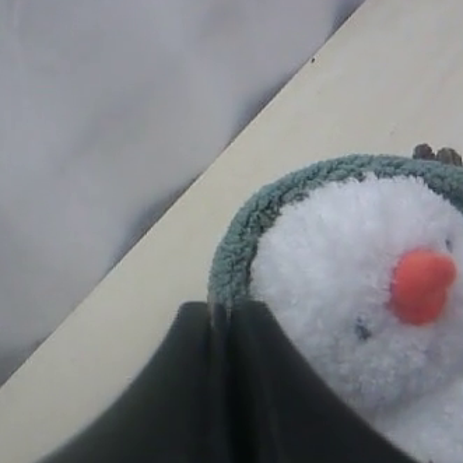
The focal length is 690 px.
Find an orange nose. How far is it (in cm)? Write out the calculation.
Location: (423, 280)
Edges: (406, 323), (433, 250)
Apparent size = sqrt((433 - 406)**2 + (323 - 250)**2) = 78 px
Real size ~ 3.1 cm
Distance from the camera = focal length * real size / apparent size = 690 * 3.1 / 78 = 27.4 cm
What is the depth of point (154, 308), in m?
0.576
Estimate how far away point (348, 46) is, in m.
0.757
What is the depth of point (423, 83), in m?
0.652
